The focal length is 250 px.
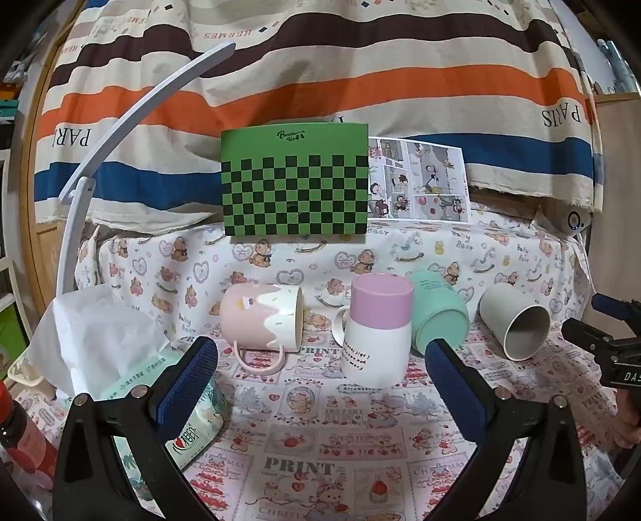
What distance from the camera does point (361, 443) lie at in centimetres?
16.4

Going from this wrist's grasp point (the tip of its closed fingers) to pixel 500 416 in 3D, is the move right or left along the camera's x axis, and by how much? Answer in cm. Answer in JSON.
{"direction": "right", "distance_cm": 5.6}

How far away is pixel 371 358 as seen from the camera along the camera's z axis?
22.4 centimetres

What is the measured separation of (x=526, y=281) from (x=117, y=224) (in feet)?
2.247

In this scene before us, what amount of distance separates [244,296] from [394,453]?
0.734 ft

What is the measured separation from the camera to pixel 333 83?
0.324 metres

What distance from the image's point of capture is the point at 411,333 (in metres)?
0.237

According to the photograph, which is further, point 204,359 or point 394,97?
point 394,97

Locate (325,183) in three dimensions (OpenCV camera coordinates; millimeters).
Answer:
(7, -94, 266)

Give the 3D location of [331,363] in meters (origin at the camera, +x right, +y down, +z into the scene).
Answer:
(0.014, 0.113, 0.275)

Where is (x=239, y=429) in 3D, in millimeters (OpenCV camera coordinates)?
(-70, 142, 174)

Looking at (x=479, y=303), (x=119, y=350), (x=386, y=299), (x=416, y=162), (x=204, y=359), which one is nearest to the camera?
(x=204, y=359)

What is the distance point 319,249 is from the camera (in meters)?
0.306

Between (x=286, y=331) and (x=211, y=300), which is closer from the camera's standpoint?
(x=286, y=331)

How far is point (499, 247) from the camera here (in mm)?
300

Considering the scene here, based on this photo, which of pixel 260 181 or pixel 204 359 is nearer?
pixel 204 359

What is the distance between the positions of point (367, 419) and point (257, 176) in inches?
10.91

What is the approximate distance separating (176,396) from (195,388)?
0.59 inches

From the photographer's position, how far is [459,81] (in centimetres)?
30.7

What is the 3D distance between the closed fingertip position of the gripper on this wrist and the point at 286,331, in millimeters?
137

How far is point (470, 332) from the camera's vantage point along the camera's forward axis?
12.57 inches

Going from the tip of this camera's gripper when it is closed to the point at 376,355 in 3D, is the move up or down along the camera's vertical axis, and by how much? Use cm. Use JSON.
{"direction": "down", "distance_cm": 5.0}

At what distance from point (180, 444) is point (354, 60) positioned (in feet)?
1.883

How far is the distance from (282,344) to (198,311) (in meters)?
0.151

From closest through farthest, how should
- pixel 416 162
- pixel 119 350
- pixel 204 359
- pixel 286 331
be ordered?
pixel 204 359
pixel 119 350
pixel 286 331
pixel 416 162

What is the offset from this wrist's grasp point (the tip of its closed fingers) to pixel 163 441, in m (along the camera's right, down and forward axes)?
(-0.049, 0.020, -0.079)

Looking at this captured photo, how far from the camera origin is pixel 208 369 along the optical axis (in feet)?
0.308
